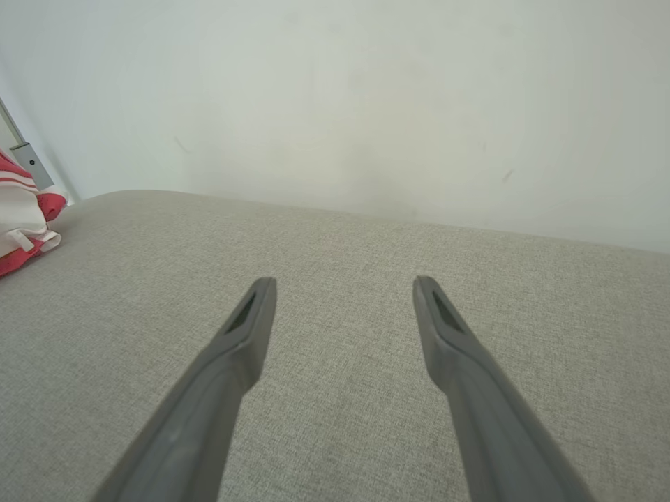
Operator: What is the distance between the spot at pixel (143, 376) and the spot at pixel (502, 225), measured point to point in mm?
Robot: 427 mm.
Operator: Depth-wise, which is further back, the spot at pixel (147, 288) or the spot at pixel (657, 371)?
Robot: The spot at pixel (147, 288).
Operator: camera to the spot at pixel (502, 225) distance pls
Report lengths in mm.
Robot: 446 mm.
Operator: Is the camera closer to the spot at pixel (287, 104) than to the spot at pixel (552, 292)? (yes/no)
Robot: No.
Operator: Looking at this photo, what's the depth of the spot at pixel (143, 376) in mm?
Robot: 209 mm.
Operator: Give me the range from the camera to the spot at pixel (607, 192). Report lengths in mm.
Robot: 369 mm.
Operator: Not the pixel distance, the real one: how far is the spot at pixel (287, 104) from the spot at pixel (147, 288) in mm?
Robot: 337 mm.
